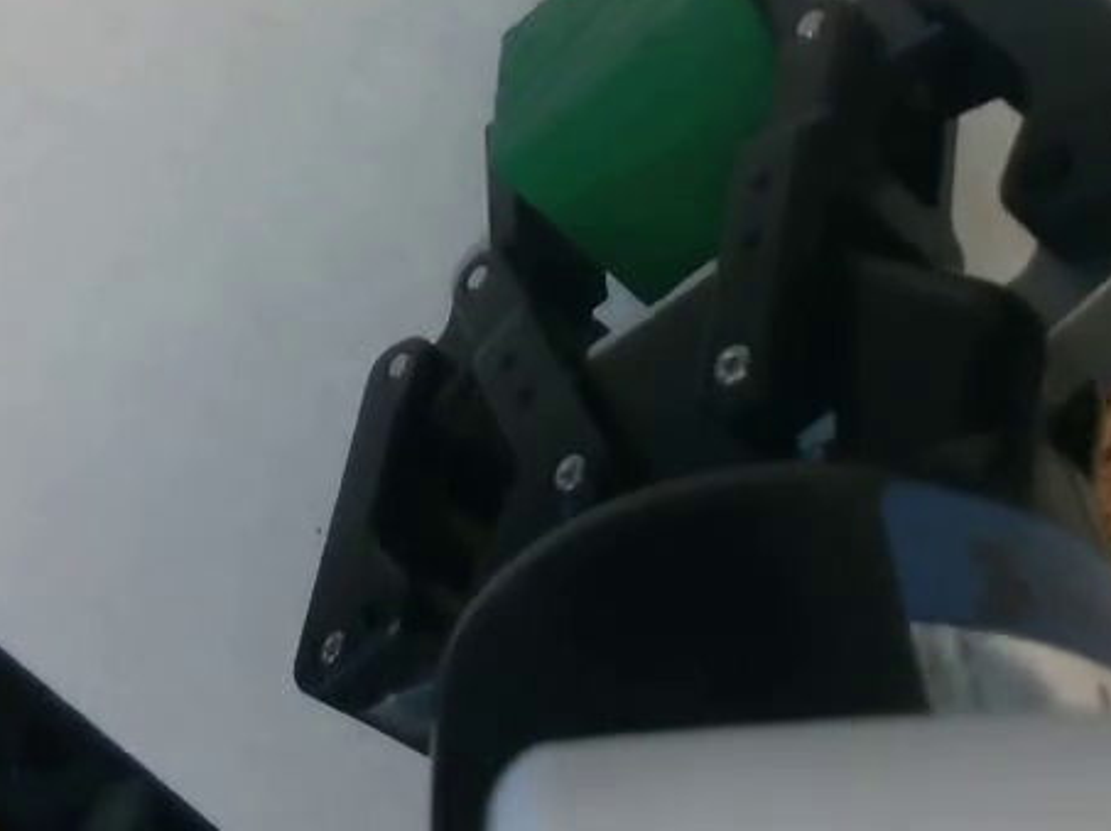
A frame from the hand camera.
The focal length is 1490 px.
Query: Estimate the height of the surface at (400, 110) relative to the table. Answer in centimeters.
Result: 0 centimetres
